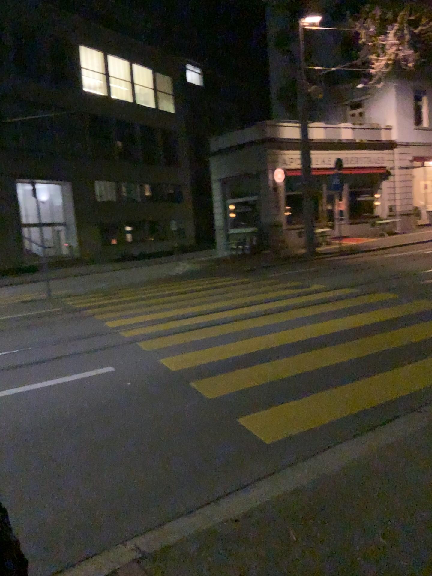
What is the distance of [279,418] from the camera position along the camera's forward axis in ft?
13.6

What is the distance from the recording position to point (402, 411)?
4.14 m

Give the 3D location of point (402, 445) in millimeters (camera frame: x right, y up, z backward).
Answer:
(1368, -1194, -3510)

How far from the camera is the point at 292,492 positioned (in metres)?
2.98

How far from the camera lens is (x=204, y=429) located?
4.07 m

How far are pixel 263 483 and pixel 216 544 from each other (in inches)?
28.9

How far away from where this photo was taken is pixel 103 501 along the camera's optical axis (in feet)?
10.3

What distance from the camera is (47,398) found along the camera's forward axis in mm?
4902

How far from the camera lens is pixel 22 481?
3.41 metres

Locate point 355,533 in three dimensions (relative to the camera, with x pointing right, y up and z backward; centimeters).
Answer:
(73, -130, -249)

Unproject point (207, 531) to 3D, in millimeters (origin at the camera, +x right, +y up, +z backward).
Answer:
(-44, -1363, -2633)

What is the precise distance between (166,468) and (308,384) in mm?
1887

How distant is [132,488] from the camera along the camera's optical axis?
327 cm

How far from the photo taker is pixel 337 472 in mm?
3188
